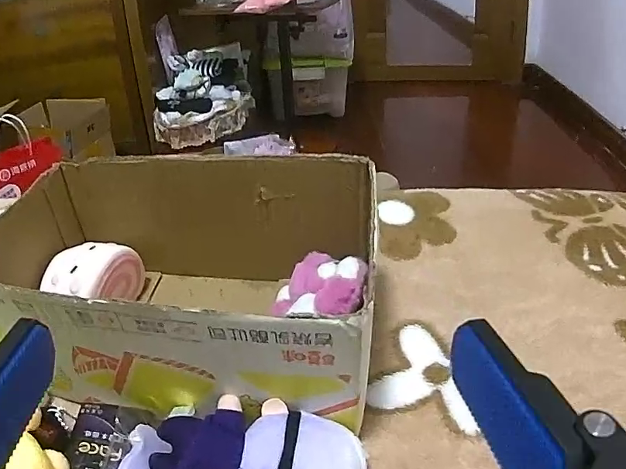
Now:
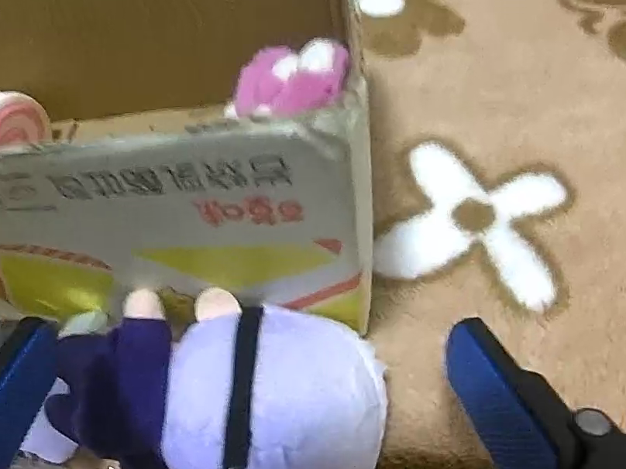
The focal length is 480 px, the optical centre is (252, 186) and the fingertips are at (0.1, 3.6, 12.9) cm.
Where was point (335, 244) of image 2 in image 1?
[347, 378]
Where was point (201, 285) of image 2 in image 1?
[266, 395]
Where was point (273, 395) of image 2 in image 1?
[305, 458]
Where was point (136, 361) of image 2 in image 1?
[223, 434]
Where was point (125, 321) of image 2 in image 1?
[218, 411]
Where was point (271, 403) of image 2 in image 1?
[303, 460]
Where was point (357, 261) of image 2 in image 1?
[358, 392]
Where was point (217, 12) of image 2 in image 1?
[280, 220]
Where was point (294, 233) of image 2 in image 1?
[328, 371]
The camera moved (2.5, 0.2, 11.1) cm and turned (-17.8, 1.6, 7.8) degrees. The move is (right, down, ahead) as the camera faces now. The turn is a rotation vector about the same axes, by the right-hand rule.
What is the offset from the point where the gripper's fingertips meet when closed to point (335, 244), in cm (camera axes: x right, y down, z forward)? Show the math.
Same point in image 1: (347, 378)
Lens distortion: too large to triangulate
Depth ≈ 11.5 cm
Right of the camera = (x − centre x) × depth ÷ focal length = (335 − 252) × 11.5 ÷ 480 = 2.0 cm
Down from the camera = (y − centre y) × depth ÷ focal length = (244 − 186) × 11.5 ÷ 480 = 1.4 cm
From the fingertips = (right, down, depth) − fingertips = (2.0, 1.4, 11.5) − (0.1, 3.6, 12.9) = (1.9, -2.2, -1.4) cm
Between the fingers? no
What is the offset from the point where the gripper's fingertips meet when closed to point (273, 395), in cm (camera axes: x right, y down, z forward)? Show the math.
Same point in image 1: (305, 458)
Lens distortion: too large to triangulate
Depth ≈ 11.3 cm
Right of the camera ≈ 0.5 cm
Down from the camera ≈ 5.3 cm
From the fingertips = (right, down, depth) − fingertips = (0.5, 5.3, 11.3) − (0.1, 3.6, 12.9) = (0.4, 1.7, -1.6) cm
Between the fingers? maybe
